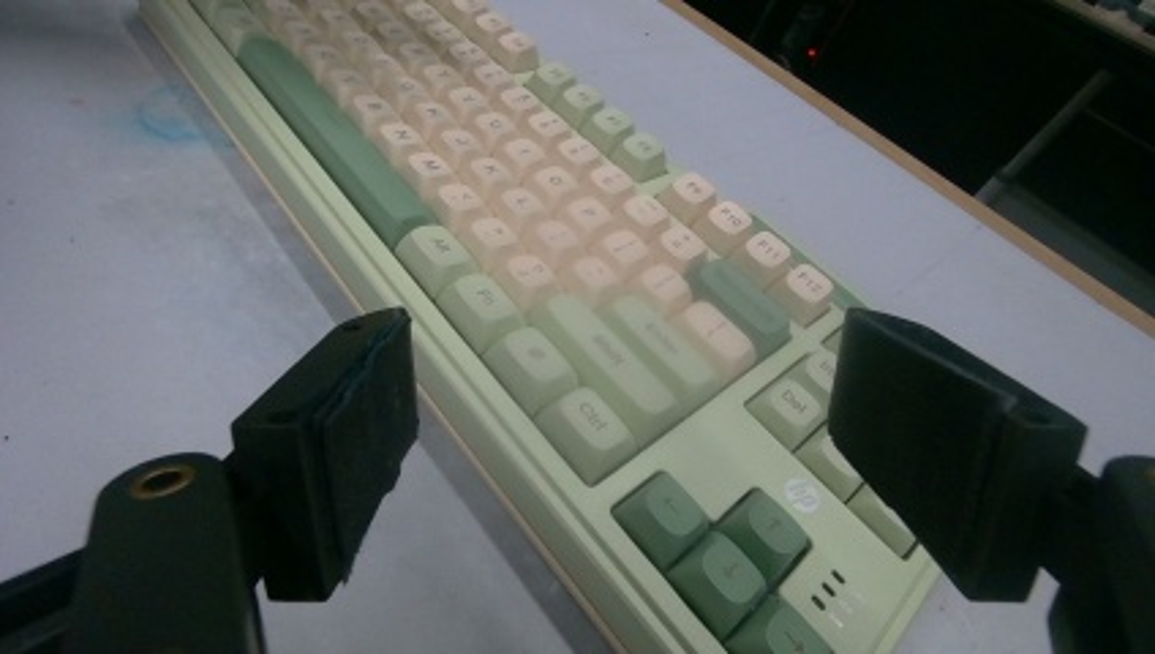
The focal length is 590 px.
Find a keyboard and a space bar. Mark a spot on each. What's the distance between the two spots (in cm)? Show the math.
Keyboard: pixel (627, 317), depth ≈ 17.9 cm
Space bar: pixel (380, 192), depth ≈ 18.6 cm
Offset in the image plane ≈ 8.7 cm
Depth offset = 18.6 − 17.9 = 0.7 cm
Total distance = √(offset in the image plane² + depth offset²) = √(8.7² + 0.7²) = 8.7 cm
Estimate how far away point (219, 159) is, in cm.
21.6
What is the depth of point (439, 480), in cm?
15.9
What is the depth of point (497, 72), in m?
0.251
